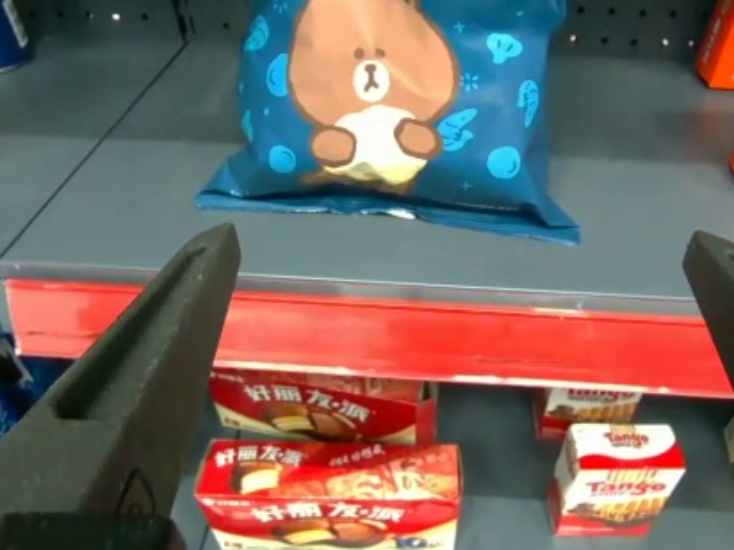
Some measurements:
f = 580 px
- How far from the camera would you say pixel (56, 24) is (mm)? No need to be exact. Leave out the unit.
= 481
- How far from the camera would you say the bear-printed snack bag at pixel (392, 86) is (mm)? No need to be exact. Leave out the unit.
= 252
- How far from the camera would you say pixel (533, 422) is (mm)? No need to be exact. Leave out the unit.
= 622
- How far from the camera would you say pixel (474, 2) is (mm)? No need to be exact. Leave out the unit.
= 265
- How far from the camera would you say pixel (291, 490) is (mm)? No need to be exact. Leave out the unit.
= 497
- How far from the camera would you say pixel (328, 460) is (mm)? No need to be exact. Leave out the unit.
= 511
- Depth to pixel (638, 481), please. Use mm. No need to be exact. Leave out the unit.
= 477
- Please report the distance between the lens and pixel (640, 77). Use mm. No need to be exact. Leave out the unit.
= 408
